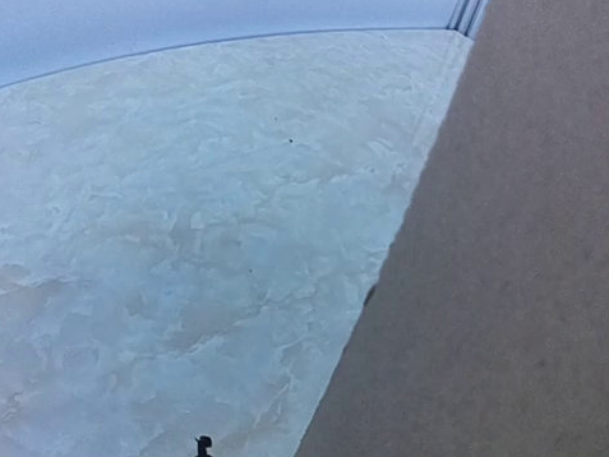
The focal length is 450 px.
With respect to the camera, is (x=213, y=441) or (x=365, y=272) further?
(x=365, y=272)

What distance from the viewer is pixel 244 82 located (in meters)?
0.36

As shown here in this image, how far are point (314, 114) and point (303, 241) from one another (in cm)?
13.9

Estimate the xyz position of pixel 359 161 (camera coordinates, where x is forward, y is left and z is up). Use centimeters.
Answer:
(31.3, -3.8, 4.7)

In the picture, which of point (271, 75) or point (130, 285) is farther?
point (271, 75)

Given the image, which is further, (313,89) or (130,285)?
(313,89)

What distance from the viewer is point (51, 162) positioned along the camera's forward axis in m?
0.25

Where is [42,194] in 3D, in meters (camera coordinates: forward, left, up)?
(0.231, 0.151, 0.021)

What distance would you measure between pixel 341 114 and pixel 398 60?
0.17 meters

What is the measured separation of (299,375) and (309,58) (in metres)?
0.33

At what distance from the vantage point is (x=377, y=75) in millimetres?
430

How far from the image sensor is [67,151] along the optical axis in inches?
10.29

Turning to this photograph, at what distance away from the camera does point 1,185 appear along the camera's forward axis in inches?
9.02

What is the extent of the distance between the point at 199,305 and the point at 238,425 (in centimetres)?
6.1

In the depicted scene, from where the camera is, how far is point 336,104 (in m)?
0.37

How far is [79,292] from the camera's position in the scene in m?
0.19

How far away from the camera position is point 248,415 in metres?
0.17

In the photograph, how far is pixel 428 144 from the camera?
13.94 inches

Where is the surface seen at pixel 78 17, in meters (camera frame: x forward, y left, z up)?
(0.343, 0.203, 0.192)

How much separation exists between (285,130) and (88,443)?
0.24 meters

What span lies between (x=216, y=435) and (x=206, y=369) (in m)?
0.03

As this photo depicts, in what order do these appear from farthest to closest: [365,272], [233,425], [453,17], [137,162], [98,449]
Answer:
[453,17]
[137,162]
[365,272]
[233,425]
[98,449]

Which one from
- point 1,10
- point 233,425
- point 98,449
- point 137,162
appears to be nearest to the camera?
point 98,449
